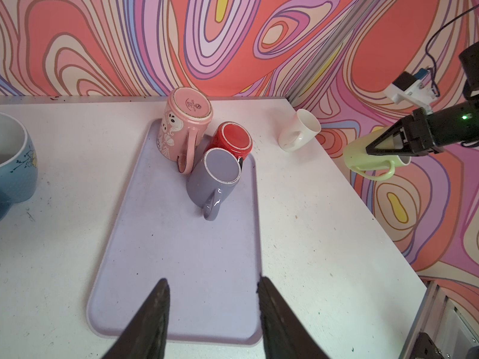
Between the pink mug @ (187, 117) and the red mug @ (231, 137), the end effector is closest to the pink mug.
